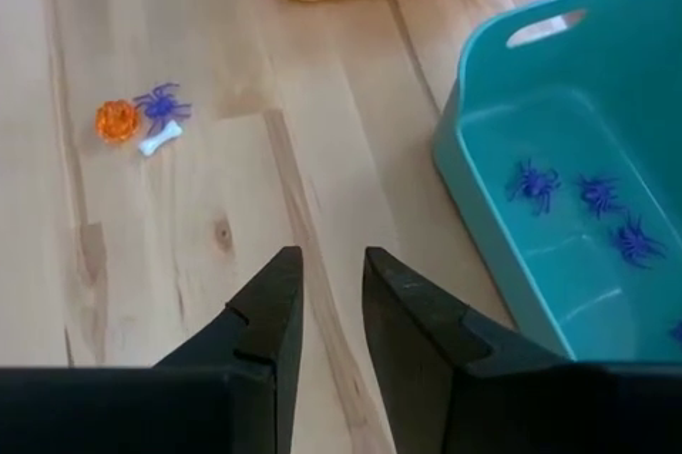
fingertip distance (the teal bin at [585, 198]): 0.22 m.
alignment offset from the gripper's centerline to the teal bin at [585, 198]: Right by 0.16 m, down by 0.04 m.
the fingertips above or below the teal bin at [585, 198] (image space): Below.
